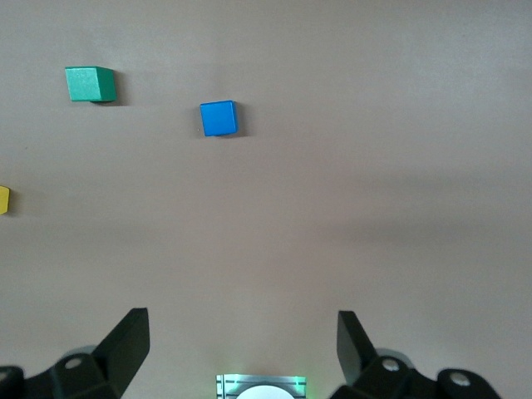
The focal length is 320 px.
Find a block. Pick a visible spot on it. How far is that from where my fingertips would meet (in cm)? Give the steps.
Where the fingertips would meet: at (246, 317), depth ≈ 16.4 cm
Block: at (91, 83), depth ≈ 47.9 cm
Forward = object depth - fingertip depth = 47.9 - 16.4 = 31.5 cm
Right of the fingertips ≈ -25.4 cm
Down from the fingertips ≈ -23.6 cm
Distance = √(forward² + right² + down²) = √(31.5² + (-25.4)² + (-23.6)²) = 46.8 cm
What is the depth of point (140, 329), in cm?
14.1
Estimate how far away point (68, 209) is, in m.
0.589
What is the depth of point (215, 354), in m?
0.677
